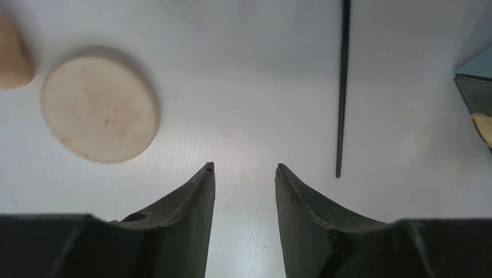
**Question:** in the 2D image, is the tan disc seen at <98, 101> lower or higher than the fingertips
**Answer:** higher

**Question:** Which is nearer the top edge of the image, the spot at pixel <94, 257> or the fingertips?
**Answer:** the fingertips

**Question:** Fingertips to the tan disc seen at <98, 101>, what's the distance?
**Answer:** 13.2 centimeters

